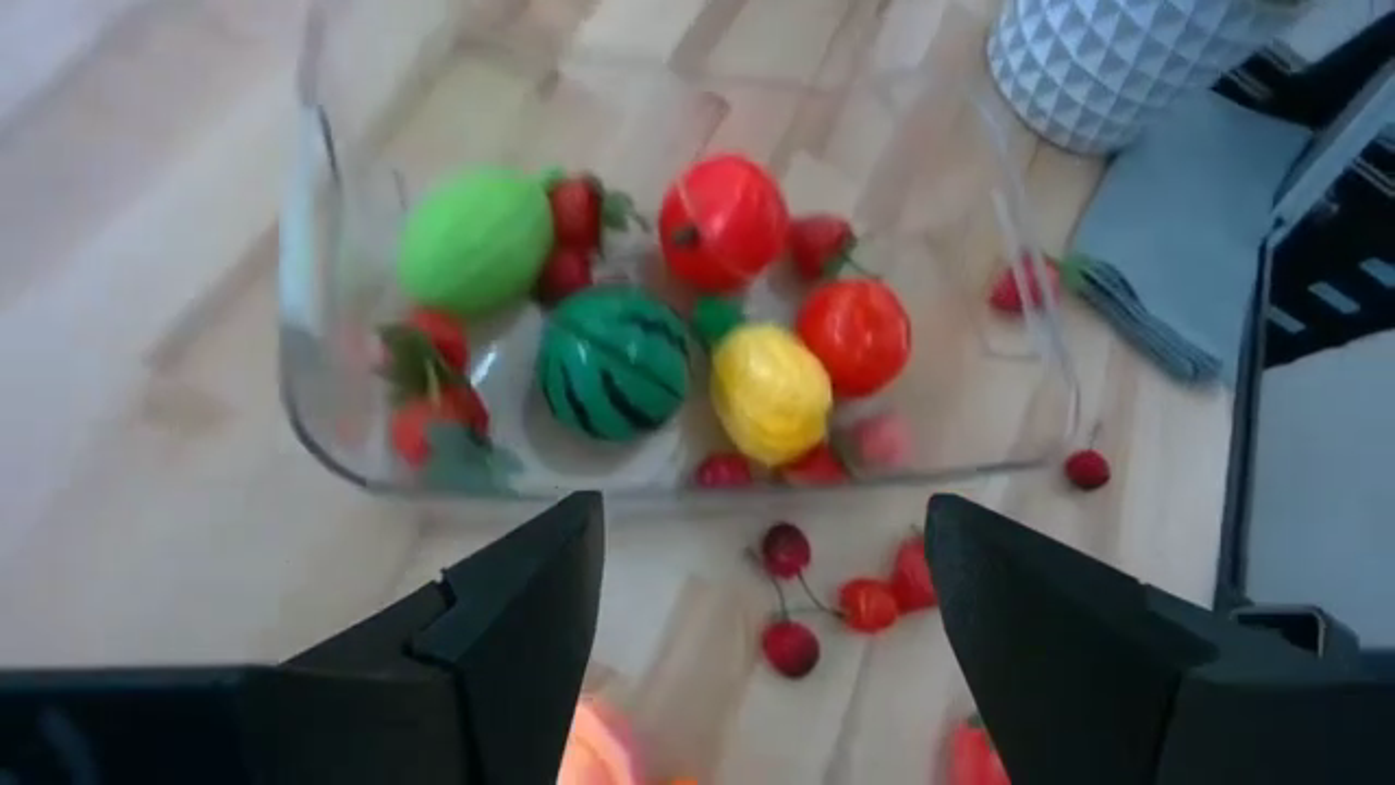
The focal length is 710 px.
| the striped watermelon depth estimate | 253 millimeters |
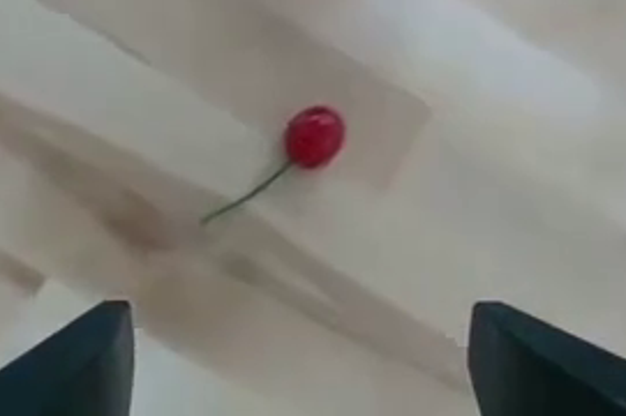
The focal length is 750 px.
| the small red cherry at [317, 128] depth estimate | 275 millimeters |
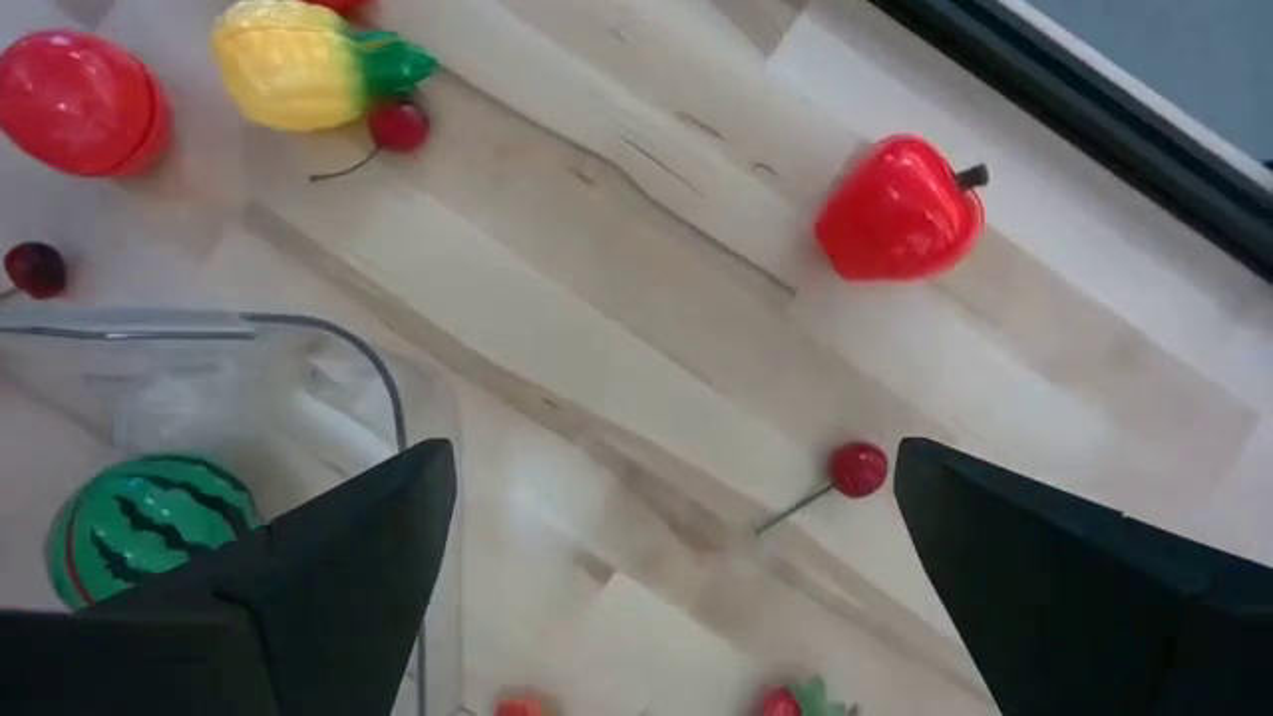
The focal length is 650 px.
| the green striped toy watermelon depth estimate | 225 millimeters |
